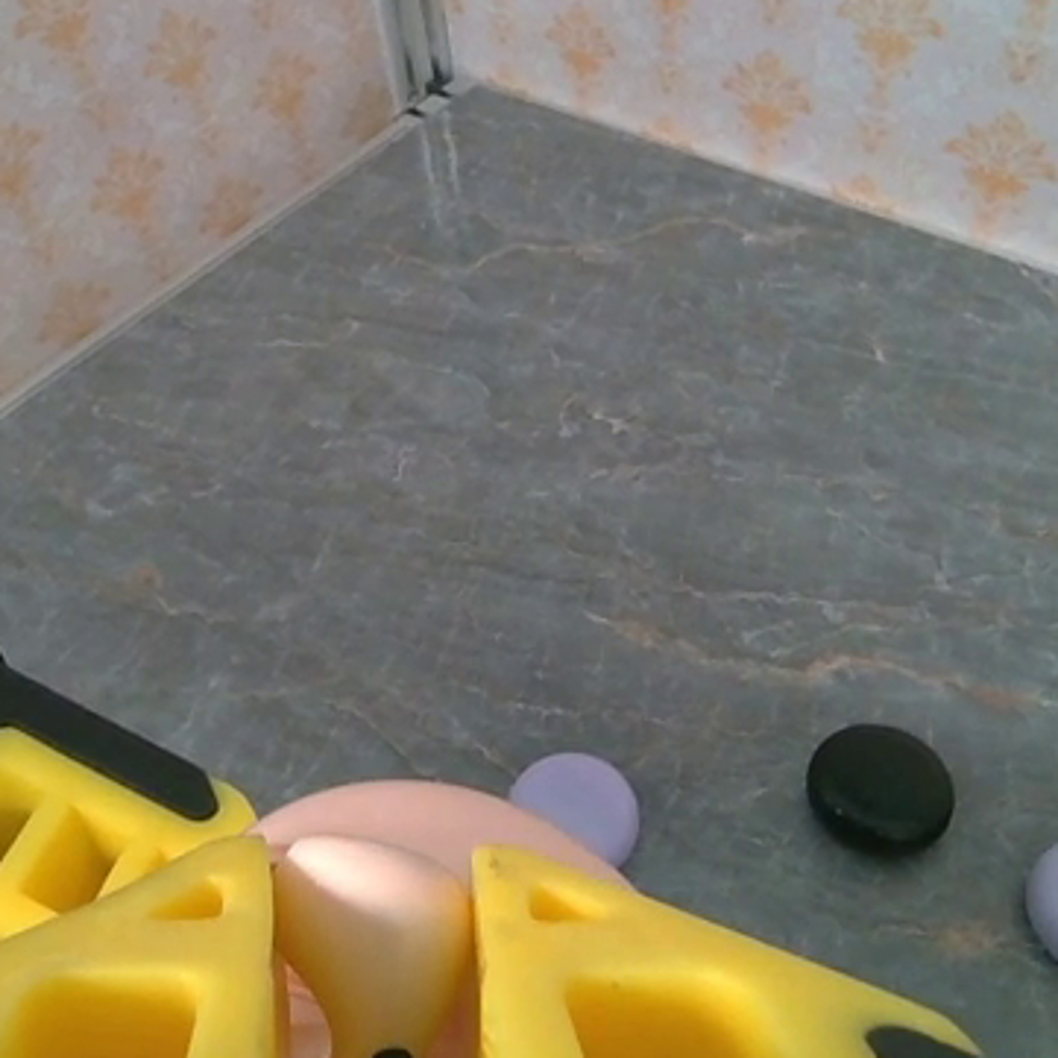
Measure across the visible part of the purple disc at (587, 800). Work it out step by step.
Actual size ≈ 4.4 cm
Edge pixels: (532, 765), (636, 831)
Size in pixels = √((636 - 532)² + (831 - 765)²) = 123 px
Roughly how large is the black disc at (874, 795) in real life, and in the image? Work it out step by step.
Actual size ≈ 4.7 cm
Edge pixels: (835, 835), (924, 746)
Size in pixels = √((924 - 835)² + (835 - 746)²) = 126 px
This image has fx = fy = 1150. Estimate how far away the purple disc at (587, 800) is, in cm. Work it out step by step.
Distance from the camera = focal length × actual size / size in pixels = 1150 × 4.4 / 123 = 41.1 cm
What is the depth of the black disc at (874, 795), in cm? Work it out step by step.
Distance from the camera = focal length × actual size / size in pixels = 1150 × 4.7 / 126 = 42.9 cm
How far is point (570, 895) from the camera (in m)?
0.081
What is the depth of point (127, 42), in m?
0.722
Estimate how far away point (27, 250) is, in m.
0.737
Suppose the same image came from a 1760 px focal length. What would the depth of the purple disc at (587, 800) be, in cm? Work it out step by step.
Distance from the camera = focal length × actual size / size in pixels = 1760 × 4.4 / 123 = 63.0 cm
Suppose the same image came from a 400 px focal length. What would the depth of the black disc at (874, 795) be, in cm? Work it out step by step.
Distance from the camera = focal length × actual size / size in pixels = 400 × 4.7 / 126 = 14.9 cm
